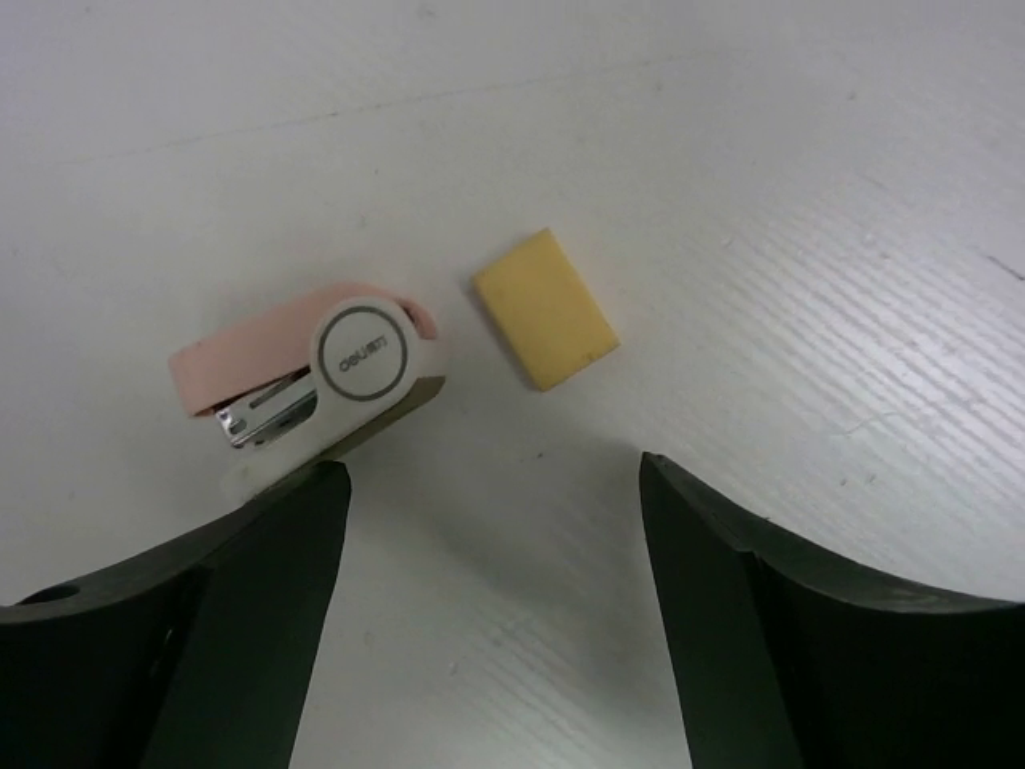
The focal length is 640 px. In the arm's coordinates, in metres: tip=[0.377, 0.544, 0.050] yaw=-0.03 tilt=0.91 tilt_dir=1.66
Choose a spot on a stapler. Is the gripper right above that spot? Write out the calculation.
Stapler: pixel (317, 372)
Going straight down, the gripper lands at: (503, 465)
Gap right in the image ≈ -0.037 m
Gap up in the image ≈ 0.023 m
Image right, in the arm's axes = (cos(yaw), sin(yaw)) = (cos(-0.03), sin(-0.03)) = (1.000, -0.030)
Image up, in the arm's axes = (-sin(yaw), cos(yaw)) = (0.030, 1.000)
Move = gap right × image right + gap up × image up = -0.037 × (1.000, -0.030) + 0.023 × (0.030, 1.000) = (-0.036, 0.024) m
New position = tip + move = (0.377, 0.544) + (-0.036, 0.024) = (0.341, 0.568) m
Distance to move = √((-0.036)² + 0.024²) = 0.043 m
Lined up (within 0.02 m)? 0.043 ≥ 0.02, so no
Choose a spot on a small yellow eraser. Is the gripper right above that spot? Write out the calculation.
Small yellow eraser: pixel (553, 324)
Going straight down, the gripper lands at: (503, 465)
Gap right in the image ≈ 0.015 m
Gap up in the image ≈ 0.033 m
Image right, in the arm's axes = (cos(yaw), sin(yaw)) = (cos(-0.03), sin(-0.03)) = (1.000, -0.030)
Image up, in the arm's axes = (-sin(yaw), cos(yaw)) = (0.030, 1.000)
Move = gap right × image right + gap up × image up = 0.015 × (1.000, -0.030) + 0.033 × (0.030, 1.000) = (0.016, 0.033) m
New position = tip + move = (0.377, 0.544) + (0.016, 0.033) = (0.393, 0.577) m
Distance to move = √(0.016² + 0.033²) = 0.037 m
Lined up (within 0.02 m)? 0.037 ≥ 0.02, so no
